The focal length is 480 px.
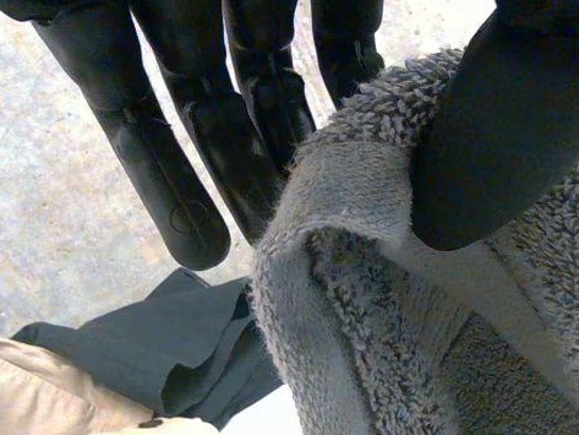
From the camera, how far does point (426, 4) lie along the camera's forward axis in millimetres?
693

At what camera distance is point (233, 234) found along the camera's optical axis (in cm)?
68.4

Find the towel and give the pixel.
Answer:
[523, 359]

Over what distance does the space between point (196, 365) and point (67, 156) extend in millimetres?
344

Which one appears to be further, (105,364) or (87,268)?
(87,268)

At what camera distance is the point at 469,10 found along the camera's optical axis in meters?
0.71

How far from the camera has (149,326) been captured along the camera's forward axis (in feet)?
1.52

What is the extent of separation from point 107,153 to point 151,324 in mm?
264

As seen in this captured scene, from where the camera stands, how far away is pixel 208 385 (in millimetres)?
437

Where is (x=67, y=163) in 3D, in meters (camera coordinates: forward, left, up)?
(0.624, 0.274, 0.066)

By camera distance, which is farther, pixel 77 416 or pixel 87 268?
pixel 87 268

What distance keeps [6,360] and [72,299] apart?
241 mm

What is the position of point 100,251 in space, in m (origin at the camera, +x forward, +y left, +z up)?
(0.647, 0.246, -0.046)

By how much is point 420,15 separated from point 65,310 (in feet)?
2.09

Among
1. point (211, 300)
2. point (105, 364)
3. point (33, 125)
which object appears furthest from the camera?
point (33, 125)

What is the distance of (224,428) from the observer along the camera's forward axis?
1.466ft

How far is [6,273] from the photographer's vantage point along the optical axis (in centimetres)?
62.7

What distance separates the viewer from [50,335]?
1.429 ft
